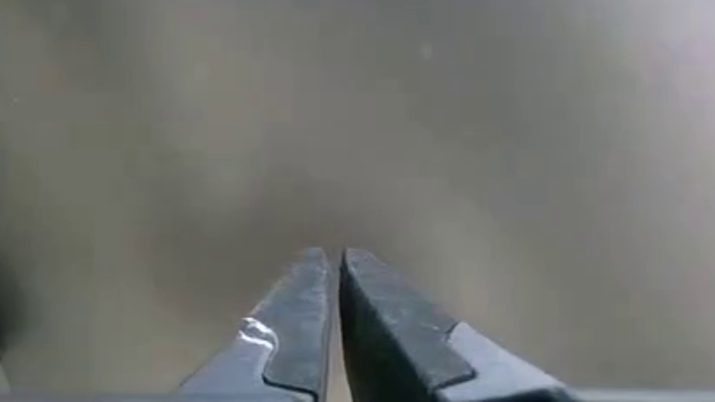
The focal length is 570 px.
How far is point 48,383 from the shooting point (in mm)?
215

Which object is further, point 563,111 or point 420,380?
point 563,111

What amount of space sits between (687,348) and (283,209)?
171mm

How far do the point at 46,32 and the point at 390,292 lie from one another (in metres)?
0.203

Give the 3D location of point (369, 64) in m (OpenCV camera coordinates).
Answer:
(0.004, -0.056, 0.233)

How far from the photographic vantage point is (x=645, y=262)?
24.5cm

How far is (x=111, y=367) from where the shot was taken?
21.8cm

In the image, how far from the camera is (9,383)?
0.698ft

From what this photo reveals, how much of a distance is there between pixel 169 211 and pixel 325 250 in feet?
0.211

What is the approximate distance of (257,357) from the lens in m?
0.065

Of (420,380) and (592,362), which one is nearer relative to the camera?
(420,380)

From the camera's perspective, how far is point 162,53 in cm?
22.3

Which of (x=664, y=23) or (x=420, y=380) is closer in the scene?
(x=420, y=380)

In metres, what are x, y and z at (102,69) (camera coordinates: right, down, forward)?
(-0.103, -0.053, 0.220)

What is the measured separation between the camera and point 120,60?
0.724 ft

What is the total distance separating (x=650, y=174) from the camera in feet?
0.809

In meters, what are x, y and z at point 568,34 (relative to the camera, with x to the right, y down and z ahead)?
(0.086, -0.069, 0.244)

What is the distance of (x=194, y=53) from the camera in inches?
8.84

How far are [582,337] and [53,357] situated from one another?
8.28 inches

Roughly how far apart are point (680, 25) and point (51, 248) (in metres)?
0.273

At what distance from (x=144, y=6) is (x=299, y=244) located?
0.116 meters
